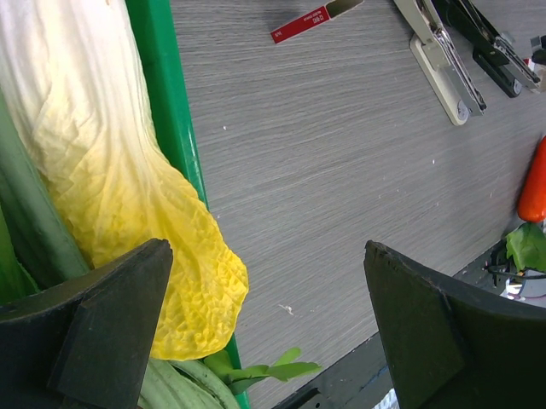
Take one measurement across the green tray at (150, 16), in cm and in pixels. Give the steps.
Real span ~ 2.1 cm
Edges: (151, 106), (187, 99)
Span in the image = sqrt((187 - 151)**2 + (106 - 99)**2) = 37 px
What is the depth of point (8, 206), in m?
0.133
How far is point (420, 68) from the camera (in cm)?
40.2
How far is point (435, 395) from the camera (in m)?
0.087
